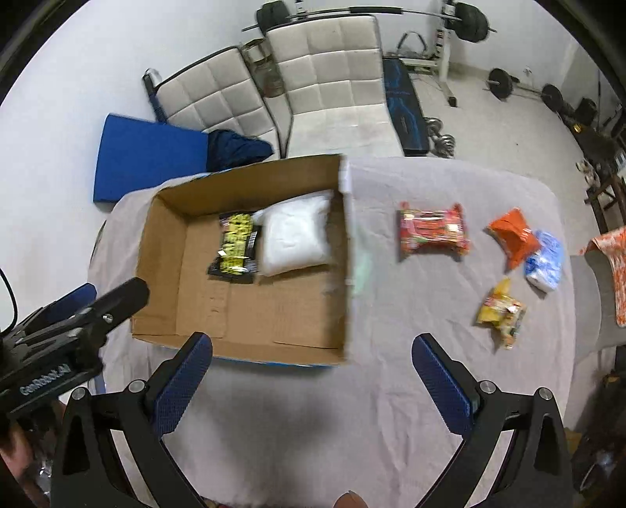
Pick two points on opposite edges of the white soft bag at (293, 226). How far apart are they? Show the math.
Physical size ≈ 10.2 cm
Edge pixels: (287, 199), (302, 268)
Apparent size = √((302 - 287)² + (268 - 199)²) = 71 px
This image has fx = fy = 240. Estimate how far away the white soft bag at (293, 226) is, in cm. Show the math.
Distance from the camera = focal length · physical size / apparent size = 240 · 10.2 / 71 = 34.5 cm
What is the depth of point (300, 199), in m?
0.338
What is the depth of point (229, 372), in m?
0.341
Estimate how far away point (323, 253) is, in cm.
31.4
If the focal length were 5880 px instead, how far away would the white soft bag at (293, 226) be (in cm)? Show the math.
Distance from the camera = focal length · physical size / apparent size = 5880 · 10.2 / 71 = 844.7 cm
